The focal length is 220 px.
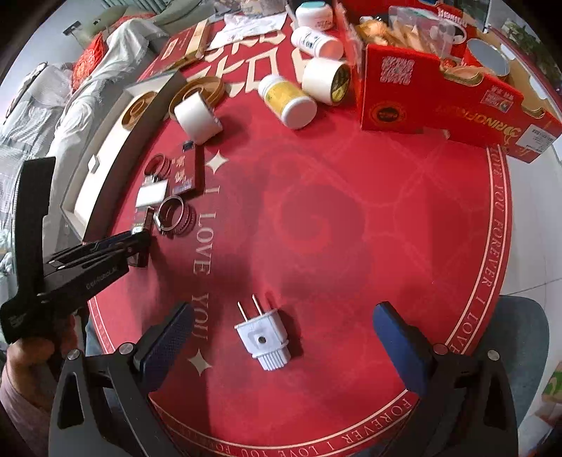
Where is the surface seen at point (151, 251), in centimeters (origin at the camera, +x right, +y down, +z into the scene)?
(-13.8, 1.2, 19.8)

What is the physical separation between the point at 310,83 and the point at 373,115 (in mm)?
63

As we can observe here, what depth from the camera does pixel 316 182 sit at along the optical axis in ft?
0.563

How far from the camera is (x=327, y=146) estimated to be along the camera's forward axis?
0.579 feet

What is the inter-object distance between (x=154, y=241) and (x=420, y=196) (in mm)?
256

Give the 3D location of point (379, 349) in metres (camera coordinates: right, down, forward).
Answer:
(0.071, 0.080, 0.135)

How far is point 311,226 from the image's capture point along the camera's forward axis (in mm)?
165

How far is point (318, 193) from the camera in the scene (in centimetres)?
17.0

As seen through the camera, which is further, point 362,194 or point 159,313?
point 159,313

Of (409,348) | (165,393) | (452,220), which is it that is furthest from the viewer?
(165,393)

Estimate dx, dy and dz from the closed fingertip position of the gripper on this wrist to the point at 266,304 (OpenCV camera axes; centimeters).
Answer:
(-1.4, 1.3, 3.2)

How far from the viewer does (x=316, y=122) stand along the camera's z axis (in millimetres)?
184

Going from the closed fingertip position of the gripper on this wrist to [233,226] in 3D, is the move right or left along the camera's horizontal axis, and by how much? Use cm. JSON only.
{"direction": "left", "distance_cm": 4.3}

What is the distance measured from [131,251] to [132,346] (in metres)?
0.144

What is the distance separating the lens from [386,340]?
90 mm

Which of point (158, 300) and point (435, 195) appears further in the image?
point (158, 300)

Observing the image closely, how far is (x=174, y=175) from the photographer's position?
19.8cm

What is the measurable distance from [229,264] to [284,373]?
0.099m

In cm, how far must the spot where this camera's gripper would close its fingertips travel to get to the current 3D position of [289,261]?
4.0

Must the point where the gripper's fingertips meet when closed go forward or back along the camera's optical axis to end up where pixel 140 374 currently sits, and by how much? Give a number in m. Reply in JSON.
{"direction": "back", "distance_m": 0.074}

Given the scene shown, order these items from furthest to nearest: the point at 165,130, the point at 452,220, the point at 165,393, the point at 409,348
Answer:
the point at 165,130
the point at 165,393
the point at 452,220
the point at 409,348

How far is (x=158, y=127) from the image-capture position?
0.805 feet

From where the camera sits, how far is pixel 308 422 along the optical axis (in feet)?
0.433

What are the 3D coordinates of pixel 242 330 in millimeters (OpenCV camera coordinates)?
(-29, 64, 143)

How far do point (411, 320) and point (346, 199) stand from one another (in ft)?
0.350

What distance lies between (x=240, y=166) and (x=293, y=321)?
14.3 centimetres
